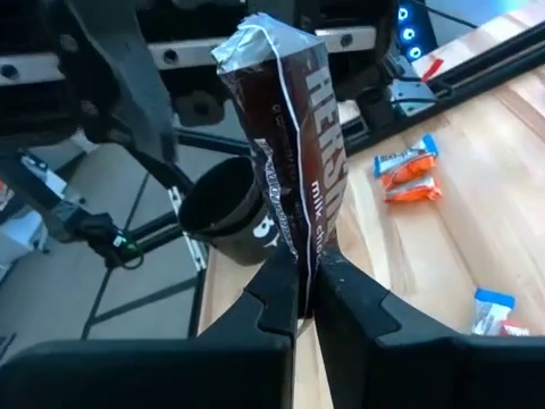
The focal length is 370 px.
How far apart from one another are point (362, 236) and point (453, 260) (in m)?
0.122

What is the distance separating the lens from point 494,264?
37.6 cm

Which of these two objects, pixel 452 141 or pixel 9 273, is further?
pixel 9 273

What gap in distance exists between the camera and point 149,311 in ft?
6.799

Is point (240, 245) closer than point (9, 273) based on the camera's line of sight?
Yes

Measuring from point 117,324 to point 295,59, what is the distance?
2.385 m

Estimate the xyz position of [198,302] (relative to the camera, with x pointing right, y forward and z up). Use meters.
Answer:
(-0.118, 0.588, -0.156)

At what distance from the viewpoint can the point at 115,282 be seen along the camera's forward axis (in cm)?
249.2

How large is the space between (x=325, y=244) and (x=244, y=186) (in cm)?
49.8

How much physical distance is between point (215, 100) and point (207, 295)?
45.8 cm

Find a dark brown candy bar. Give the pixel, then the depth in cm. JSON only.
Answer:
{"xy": [286, 149], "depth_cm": 7.8}

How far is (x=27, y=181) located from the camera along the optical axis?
633mm

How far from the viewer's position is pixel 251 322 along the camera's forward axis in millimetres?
63

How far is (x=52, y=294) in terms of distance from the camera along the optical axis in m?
2.880

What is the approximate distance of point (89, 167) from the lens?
447.7 centimetres

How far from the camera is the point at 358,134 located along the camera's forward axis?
626 millimetres

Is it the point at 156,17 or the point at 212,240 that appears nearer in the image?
the point at 156,17

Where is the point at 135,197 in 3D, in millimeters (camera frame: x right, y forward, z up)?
(-1134, 3071, 62)
